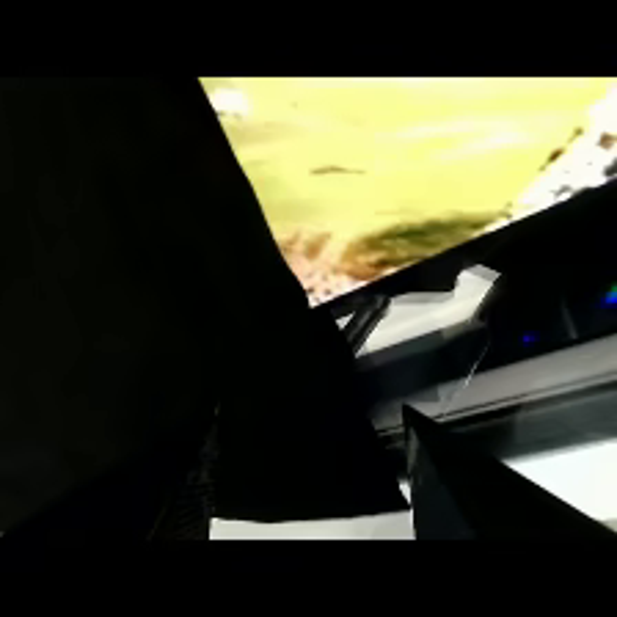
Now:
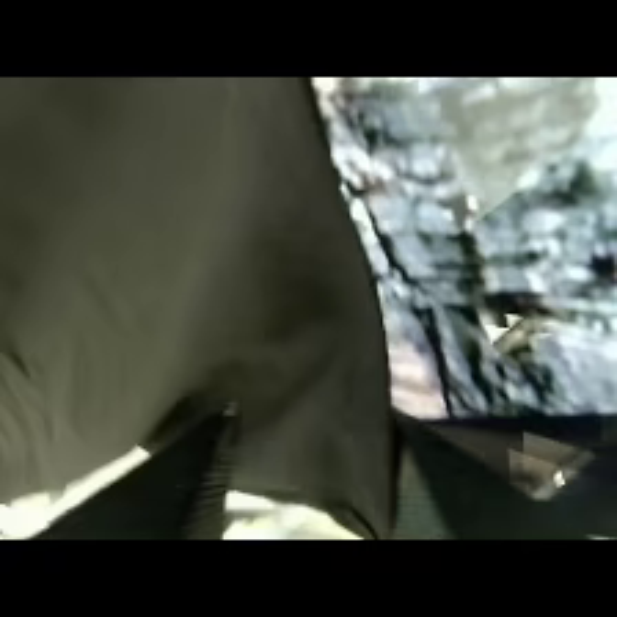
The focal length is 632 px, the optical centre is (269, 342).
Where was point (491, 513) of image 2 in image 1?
on the gripper
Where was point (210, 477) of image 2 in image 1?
on the gripper
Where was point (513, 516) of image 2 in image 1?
on the gripper
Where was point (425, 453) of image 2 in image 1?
on the gripper
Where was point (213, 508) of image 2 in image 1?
on the gripper
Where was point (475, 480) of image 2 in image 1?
on the gripper
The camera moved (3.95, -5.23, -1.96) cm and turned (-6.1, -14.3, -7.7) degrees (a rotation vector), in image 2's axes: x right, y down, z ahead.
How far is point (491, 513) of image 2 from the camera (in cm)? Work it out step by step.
In image 1: it moves with the camera, so can't triangulate
Depth by eye ≈ 10.8 cm
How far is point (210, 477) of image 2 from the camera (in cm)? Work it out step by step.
In image 1: it moves with the camera, so can't triangulate
Depth by eye ≈ 13.3 cm
